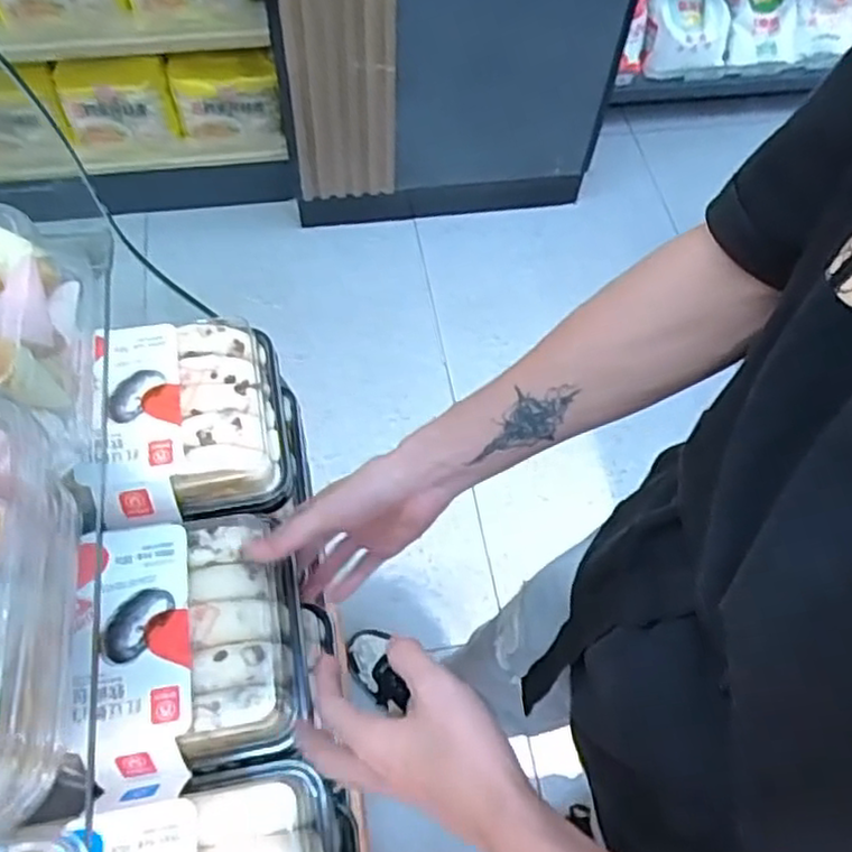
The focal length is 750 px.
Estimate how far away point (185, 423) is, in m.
0.538
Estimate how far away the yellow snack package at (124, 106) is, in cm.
152.6
